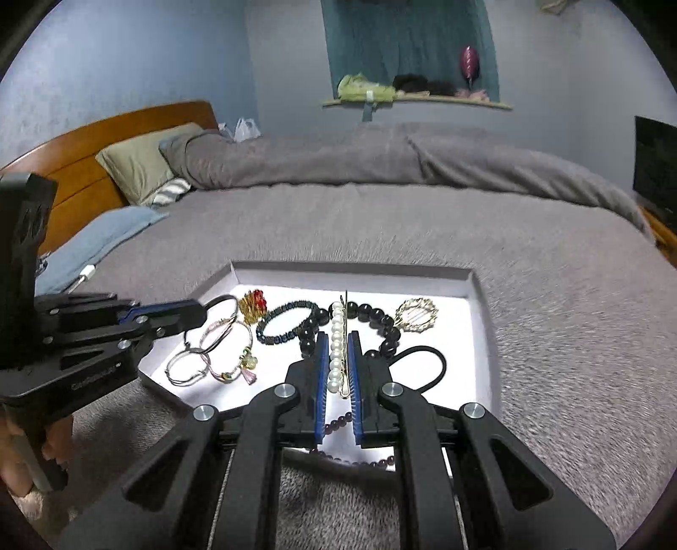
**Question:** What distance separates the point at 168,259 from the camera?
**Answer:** 0.447 m.

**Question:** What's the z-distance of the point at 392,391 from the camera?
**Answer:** 0.077 m.

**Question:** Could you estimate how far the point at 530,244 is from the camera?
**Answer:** 0.318 m.

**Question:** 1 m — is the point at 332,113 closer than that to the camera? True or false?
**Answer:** False.

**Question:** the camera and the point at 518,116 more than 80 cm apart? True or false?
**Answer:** True.

